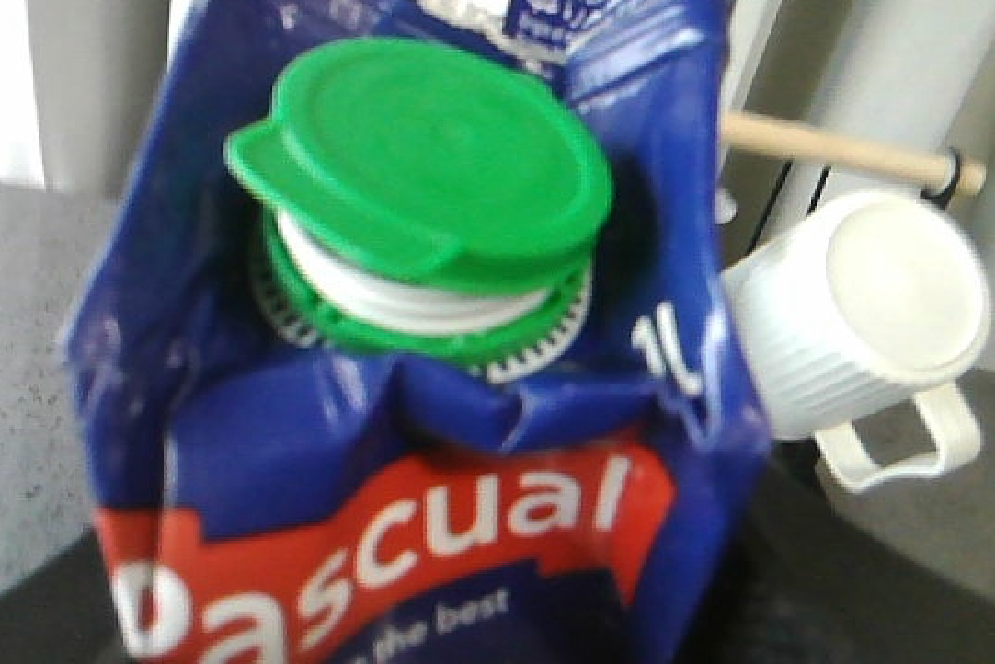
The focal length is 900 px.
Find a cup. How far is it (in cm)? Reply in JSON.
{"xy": [863, 308], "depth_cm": 32.1}
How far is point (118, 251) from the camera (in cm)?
7.6
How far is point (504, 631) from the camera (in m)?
0.088
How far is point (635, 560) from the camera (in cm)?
8.1
